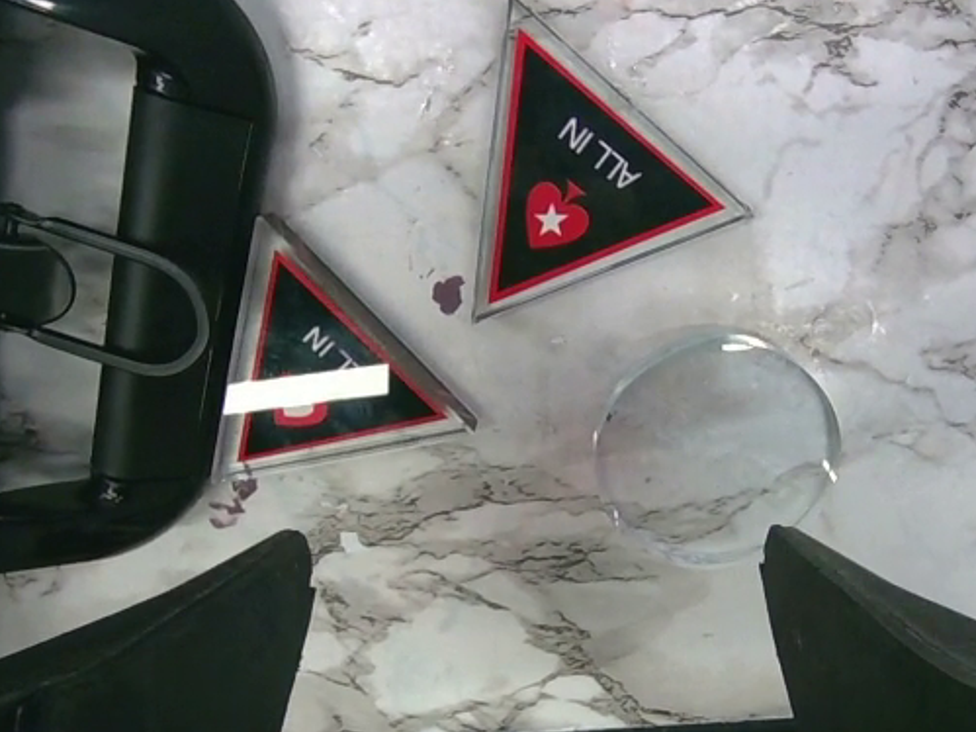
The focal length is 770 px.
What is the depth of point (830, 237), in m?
0.183
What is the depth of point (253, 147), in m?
0.165
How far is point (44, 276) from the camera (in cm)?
16.0
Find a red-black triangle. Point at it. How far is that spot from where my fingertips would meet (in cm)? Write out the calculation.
Where the fingertips would meet: pixel (537, 550), depth: about 14.9 cm
Red-black triangle: pixel (572, 149), depth: about 17.0 cm
Forward = object depth - fingertip depth = 17.0 - 14.9 = 2.1 cm
Right of the fingertips: about 0.7 cm
Down from the fingertips: about -8.6 cm
Distance = sqrt(forward^2 + right^2 + down^2) = sqrt(2.1^2 + 0.7^2 + (-8.6)^2) = 8.9 cm
